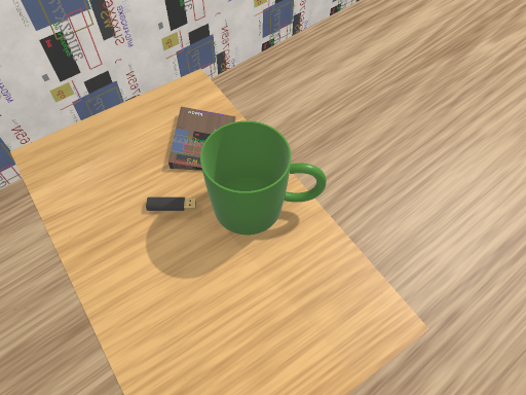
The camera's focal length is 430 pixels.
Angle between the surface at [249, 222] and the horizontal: 86°
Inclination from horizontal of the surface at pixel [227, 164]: 86°
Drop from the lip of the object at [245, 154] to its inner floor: 9 centimetres
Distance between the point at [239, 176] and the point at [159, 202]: 9 centimetres
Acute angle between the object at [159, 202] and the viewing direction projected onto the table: 88°
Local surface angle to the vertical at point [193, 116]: 80°
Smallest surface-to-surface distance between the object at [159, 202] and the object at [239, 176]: 2 centimetres
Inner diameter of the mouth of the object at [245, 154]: 8 centimetres
